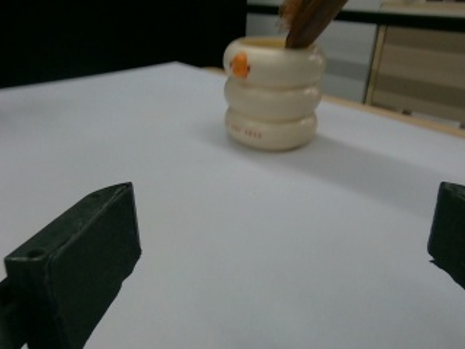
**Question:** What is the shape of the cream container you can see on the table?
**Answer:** It is round, like a stack of three puffy rings.

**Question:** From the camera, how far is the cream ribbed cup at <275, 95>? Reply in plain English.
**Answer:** Approximately 294 mm.

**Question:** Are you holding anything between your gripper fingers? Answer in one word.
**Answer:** No

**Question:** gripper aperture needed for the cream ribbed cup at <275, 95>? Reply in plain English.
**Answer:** Close to 96 mm.

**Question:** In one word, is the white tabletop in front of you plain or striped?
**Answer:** Plain

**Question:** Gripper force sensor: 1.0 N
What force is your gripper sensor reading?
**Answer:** My gripper force sensor reads 1.0 N.

